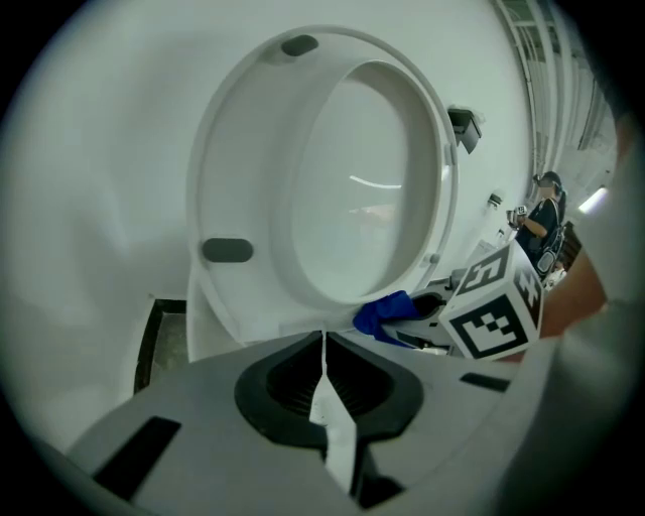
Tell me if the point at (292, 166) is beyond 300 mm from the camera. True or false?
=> false
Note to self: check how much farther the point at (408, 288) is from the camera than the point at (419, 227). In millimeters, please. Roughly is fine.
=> 67 mm behind.
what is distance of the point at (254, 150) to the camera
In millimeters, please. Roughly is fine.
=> Somewhere near 112 mm.
